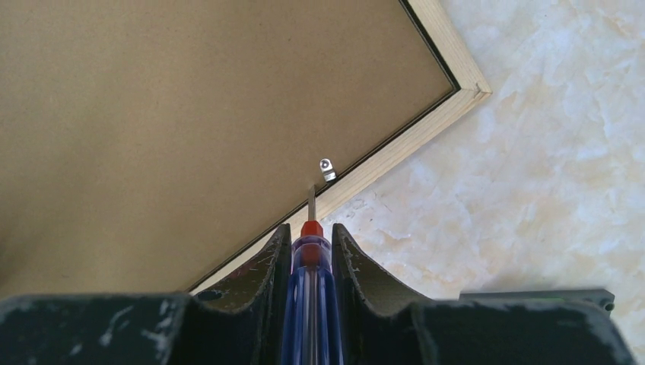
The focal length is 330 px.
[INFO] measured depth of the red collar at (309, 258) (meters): 0.13
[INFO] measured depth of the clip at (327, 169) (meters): 0.23
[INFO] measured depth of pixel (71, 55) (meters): 0.21
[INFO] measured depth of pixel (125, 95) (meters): 0.22
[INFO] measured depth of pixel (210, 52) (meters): 0.21
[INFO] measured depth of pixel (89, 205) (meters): 0.23
